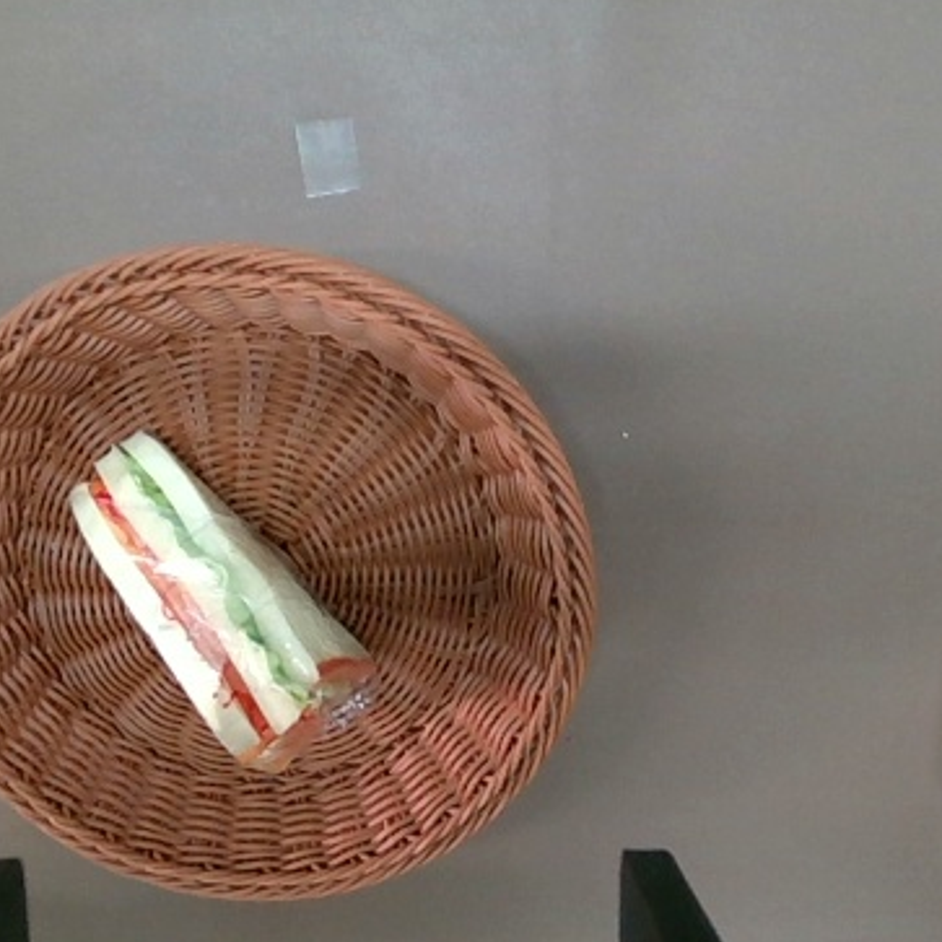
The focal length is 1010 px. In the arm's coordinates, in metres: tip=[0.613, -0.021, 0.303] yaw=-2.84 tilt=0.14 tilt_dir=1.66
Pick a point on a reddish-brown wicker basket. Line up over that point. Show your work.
Reddish-brown wicker basket: at (437, 432)
Where the gripper would land: (378, 422)
Offset right in the picture: about 0.026 m
Offset up in the picture: about -0.005 m
Picture right, in the arm's axes = (cos(yaw), sin(yaw)) = (cos(-2.84), sin(-2.84)) = (-0.955, -0.297)
Picture up, in the arm's axes = (-sin(yaw), cos(yaw)) = (0.297, -0.955)
Move = offset right * picture right + offset up * picture up = 0.026 * (-0.955, -0.297) + (-0.005) * (0.297, -0.955) = (-0.026, -0.003) m
Target = tip + move = (0.613, -0.021) + (-0.026, -0.003) = (0.587, -0.024) m
Distance to move = sqrt((-0.026)^2 + (-0.003)^2) = 0.026 m
Already lined up (within 0.02 m)? 0.026 >= 0.02, so no
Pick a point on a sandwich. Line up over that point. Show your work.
Sandwich: at (221, 600)
Where the gripper would land: (378, 422)
Offset right in the picture: about -0.056 m
Offset up in the picture: about -0.049 m
Picture right, in the arm's axes = (cos(yaw), sin(yaw)) = (cos(-2.84), sin(-2.84)) = (-0.955, -0.297)
Picture up, in the arm's axes = (-sin(yaw), cos(yaw)) = (0.297, -0.955)
Move = offset right * picture right + offset up * picture up = -0.056 * (-0.955, -0.297) + (-0.049) * (0.297, -0.955) = (0.039, 0.063) m
Target = tip + move = (0.613, -0.021) + (0.039, 0.063) = (0.652, 0.042) m
Distance to move = sqrt(0.039^2 + 0.063^2) = 0.074 m
Already lined up (within 0.02 m)? 0.074 >= 0.02, so no
